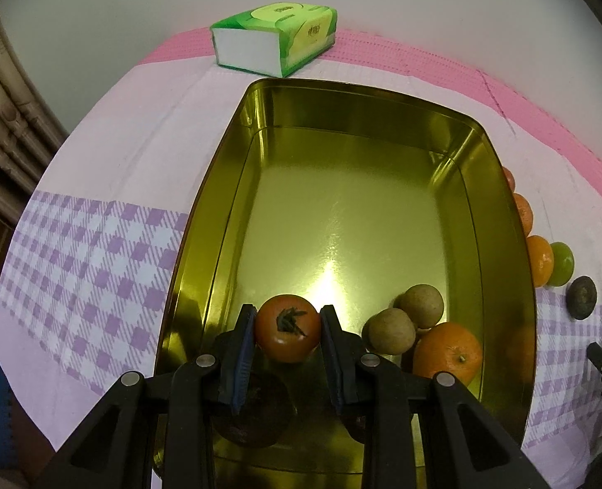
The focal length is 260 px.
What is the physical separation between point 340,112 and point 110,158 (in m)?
0.21

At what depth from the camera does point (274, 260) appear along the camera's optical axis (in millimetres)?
145

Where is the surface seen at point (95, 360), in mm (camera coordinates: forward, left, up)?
(114, 134, -77)

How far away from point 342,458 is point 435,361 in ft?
0.24

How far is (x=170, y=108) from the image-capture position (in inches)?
8.18

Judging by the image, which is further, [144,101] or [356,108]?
[144,101]

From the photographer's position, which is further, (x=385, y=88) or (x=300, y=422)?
(x=385, y=88)

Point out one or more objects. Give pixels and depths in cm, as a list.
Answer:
- shiny gold metal tin (207, 198): 11.5 cm
- dimpled orange (447, 353): 9.9 cm
- smooth round orange-red tomato (288, 333): 9.9 cm

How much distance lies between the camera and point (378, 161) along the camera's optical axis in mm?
178

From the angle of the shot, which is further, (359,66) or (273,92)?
(359,66)

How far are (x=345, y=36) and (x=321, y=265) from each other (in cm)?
36.6

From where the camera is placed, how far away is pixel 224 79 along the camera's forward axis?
0.747 feet

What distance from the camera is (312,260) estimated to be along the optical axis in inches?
5.75

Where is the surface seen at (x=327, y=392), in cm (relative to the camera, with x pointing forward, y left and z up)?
(11.6, -1.5, -7.6)

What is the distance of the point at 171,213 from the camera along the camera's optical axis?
15.6 centimetres

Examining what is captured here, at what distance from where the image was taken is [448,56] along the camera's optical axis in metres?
0.29

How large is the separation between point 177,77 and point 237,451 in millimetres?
364

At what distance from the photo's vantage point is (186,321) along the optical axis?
0.335 ft
